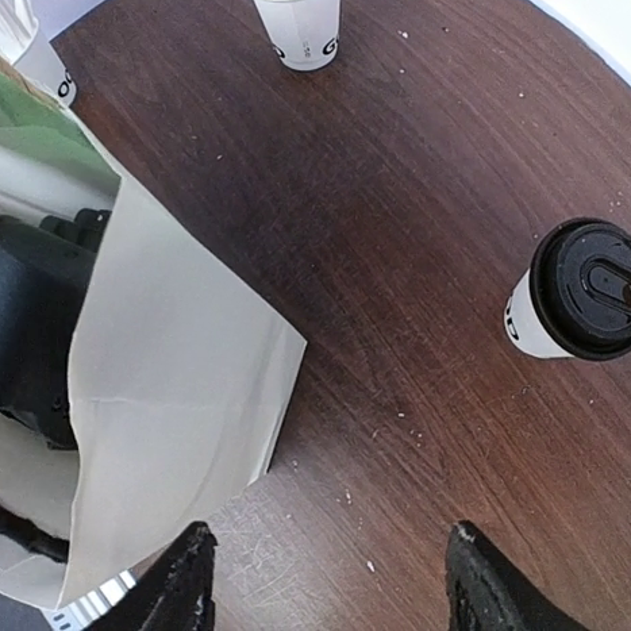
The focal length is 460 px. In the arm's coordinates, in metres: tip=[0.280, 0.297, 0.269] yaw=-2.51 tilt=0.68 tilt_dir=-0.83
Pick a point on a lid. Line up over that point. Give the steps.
Lid: at (596, 283)
Going straight down, the gripper lands at: (359, 461)
Gap right in the picture ≈ 0.146 m
Gap up in the picture ≈ 0.099 m
Picture right, in the arm's axes = (cos(yaw), sin(yaw)) = (cos(-2.51), sin(-2.51)) = (-0.807, -0.590)
Picture up, in the arm's axes = (-sin(yaw), cos(yaw)) = (0.590, -0.807)
Move = gap right × picture right + gap up × picture up = 0.146 × (-0.807, -0.590) + 0.099 × (0.590, -0.807) = (-0.059, -0.166) m
Goal = tip + move = (0.280, 0.297) + (-0.059, -0.166) = (0.221, 0.131) m
Length of the move = √((-0.059)² + (-0.166)²) = 0.176 m
Lined up before moving (within 0.02 m)? 0.176 ≥ 0.02, so no
